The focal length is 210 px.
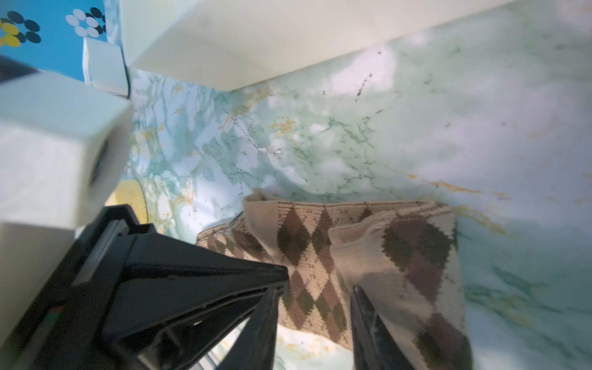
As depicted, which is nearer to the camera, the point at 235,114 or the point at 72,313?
the point at 72,313

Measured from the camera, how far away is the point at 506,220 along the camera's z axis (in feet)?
0.274

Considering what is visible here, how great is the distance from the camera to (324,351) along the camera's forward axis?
5.79 inches

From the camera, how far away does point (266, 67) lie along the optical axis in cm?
13.2

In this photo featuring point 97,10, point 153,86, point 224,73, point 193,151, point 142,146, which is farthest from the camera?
point 97,10

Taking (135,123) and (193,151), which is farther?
(135,123)

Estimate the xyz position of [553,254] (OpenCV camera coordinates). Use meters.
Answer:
(0.090, 0.026, 0.076)

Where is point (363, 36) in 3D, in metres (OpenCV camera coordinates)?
(0.024, -0.064, 0.099)

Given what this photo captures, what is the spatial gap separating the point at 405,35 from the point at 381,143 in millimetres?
49

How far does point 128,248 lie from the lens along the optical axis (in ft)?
0.324

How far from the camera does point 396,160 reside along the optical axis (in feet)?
0.349

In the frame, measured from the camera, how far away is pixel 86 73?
35.1 centimetres

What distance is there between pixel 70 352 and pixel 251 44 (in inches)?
5.18

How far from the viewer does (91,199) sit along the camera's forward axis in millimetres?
59

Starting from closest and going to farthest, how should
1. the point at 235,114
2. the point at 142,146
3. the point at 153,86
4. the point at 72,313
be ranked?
the point at 72,313
the point at 235,114
the point at 153,86
the point at 142,146

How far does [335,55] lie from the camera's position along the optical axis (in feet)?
0.387

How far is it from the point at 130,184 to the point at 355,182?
0.415 m

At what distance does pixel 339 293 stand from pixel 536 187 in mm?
101

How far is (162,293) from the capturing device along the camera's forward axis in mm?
90

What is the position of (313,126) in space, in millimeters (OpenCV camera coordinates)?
(1, -33, 135)

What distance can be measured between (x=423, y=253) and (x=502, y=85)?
0.069m

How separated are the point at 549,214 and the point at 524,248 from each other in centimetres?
1.5

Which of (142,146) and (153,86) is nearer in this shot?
(153,86)
